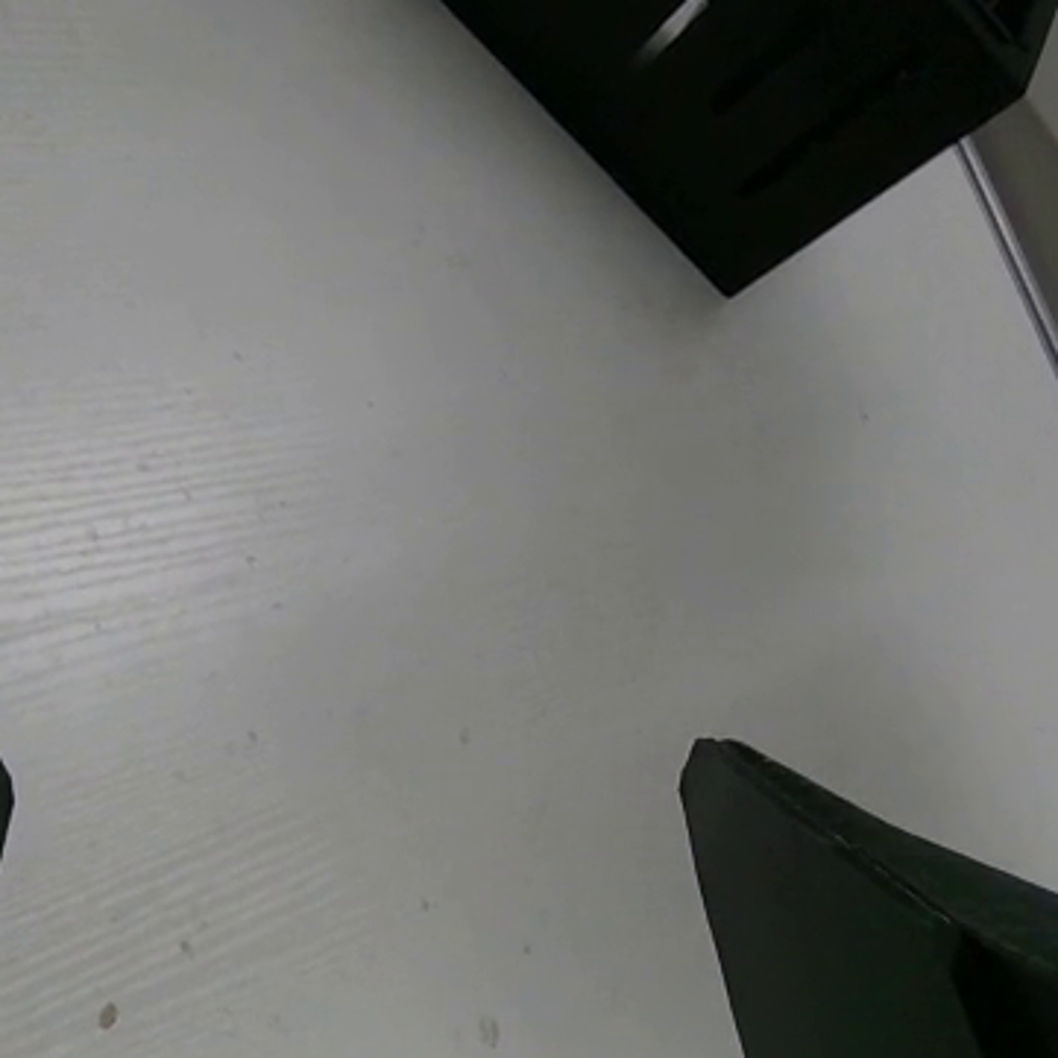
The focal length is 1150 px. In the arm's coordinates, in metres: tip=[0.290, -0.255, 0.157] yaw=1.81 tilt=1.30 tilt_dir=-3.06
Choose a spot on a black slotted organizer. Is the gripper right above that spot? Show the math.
Black slotted organizer: at (836, 54)
Where the gripper would land: (57, 909)
Offset right in the picture ≈ 0.206 m
Offset up in the picture ≈ 0.281 m
Picture right, in the arm's axes = (cos(yaw), sin(yaw)) = (cos(1.81), sin(1.81)) = (-0.237, 0.972)
Picture up, in the arm's axes = (-sin(yaw), cos(yaw)) = (-0.972, -0.237)
Move = offset right · picture right + offset up · picture up = 0.206 · (-0.237, 0.972) + 0.281 · (-0.972, -0.237) = (-0.322, 0.134) m
New position = tip + move = (0.290, -0.255) + (-0.322, 0.134) = (-0.032, -0.121) m
Length of the move = √((-0.322)² + 0.134²) = 0.349 m
Lined up (within 0.02 m)? 0.349 ≥ 0.02, so no
